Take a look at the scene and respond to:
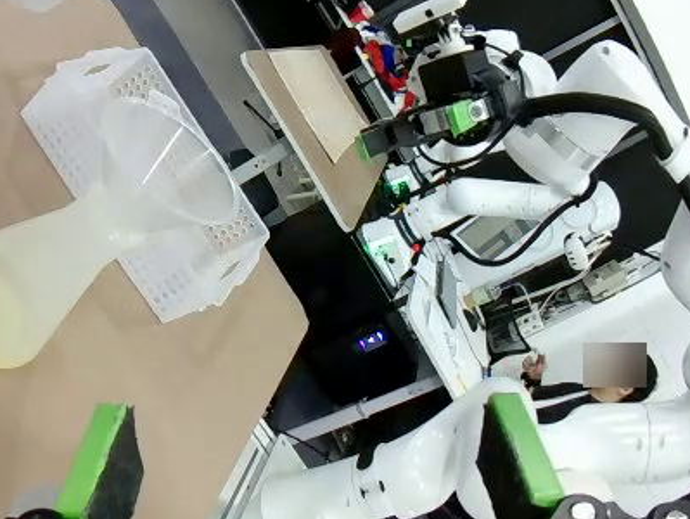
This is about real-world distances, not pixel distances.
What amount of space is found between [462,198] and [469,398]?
0.995 metres

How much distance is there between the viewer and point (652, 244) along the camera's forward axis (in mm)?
4528

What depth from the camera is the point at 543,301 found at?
4.699 meters

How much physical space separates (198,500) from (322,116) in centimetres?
160.4

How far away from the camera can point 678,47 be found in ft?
12.611

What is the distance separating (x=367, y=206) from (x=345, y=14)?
2.238 metres

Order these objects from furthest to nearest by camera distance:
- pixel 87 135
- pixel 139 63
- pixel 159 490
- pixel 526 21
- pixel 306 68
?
pixel 526 21 > pixel 306 68 > pixel 139 63 > pixel 87 135 > pixel 159 490

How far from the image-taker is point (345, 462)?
831mm

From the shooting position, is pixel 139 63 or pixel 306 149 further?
pixel 306 149

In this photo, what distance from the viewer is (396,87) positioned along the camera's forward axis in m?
3.755

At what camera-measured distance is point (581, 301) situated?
4586 mm

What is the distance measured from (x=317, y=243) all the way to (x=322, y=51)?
2.933 ft

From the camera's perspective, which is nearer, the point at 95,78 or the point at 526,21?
the point at 95,78

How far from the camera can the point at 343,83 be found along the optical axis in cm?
247.6

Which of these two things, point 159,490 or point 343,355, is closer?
point 159,490

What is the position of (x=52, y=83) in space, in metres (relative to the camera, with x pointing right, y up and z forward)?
(-0.282, 0.169, 0.543)

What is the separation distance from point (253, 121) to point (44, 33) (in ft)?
10.355

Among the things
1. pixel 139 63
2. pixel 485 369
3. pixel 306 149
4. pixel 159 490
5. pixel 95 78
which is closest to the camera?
pixel 159 490

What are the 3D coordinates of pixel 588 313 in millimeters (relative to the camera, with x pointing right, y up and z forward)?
(1810, -410, 4398)

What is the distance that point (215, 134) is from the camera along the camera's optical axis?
124.19 inches

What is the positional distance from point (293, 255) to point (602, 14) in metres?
3.358

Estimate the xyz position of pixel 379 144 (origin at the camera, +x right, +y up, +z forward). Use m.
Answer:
(0.033, 0.107, 0.575)

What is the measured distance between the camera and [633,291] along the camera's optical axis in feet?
14.027
